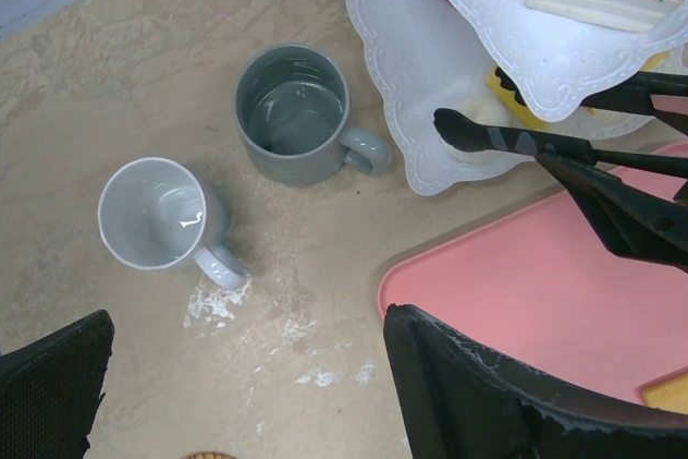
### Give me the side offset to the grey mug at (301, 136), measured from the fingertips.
3cm right

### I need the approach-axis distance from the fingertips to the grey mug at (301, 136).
27cm

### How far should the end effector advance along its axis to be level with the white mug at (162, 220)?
23cm

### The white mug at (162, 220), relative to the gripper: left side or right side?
left

